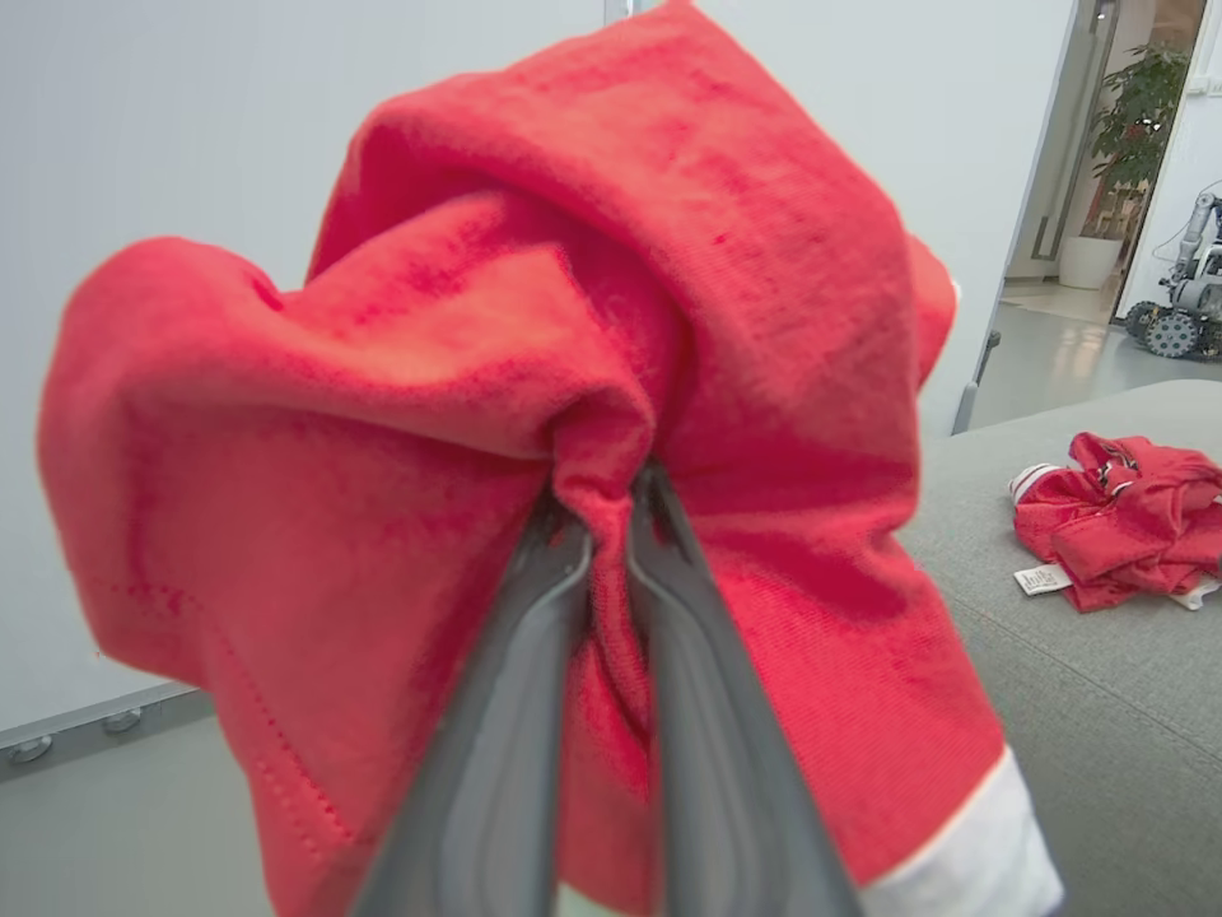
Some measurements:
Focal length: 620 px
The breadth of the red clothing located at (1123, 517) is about 12 cm.
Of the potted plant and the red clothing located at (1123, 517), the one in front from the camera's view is the red clothing.
